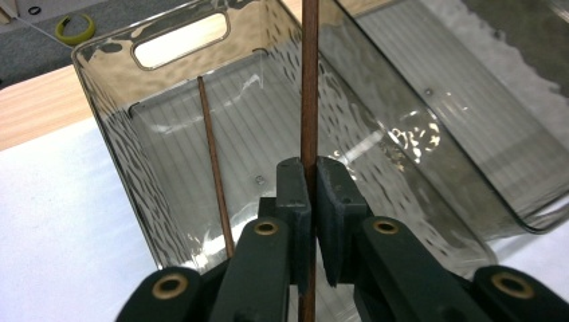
As far as I can tell, the surface at (69, 260) is 22.3 cm from the camera.
Looking through the camera, the surface at (550, 112) is about 25.7 cm away.
In camera coordinates, the surface at (337, 157) has a depth of 25.3 cm.
The surface at (560, 125) sits 25.5 cm from the camera.
When the surface at (172, 192) and the surface at (73, 117) are compared by camera distance, the farther is the surface at (73, 117).
The range from the camera to the surface at (32, 240) is 22.9 cm.
The distance of the surface at (172, 192) from the surface at (69, 260) is about 9.1 cm.
